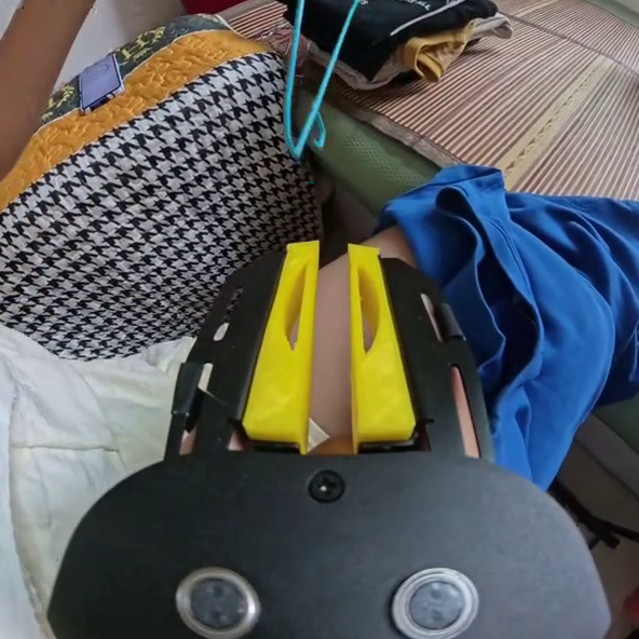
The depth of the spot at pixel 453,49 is 40 centimeters.
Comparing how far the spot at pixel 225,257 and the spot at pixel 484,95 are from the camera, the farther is the spot at pixel 225,257.
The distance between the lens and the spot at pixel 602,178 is 32 centimeters.
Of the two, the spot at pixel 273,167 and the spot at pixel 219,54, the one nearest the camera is the spot at pixel 219,54.
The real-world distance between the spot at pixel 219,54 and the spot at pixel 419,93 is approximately 40 centimeters.
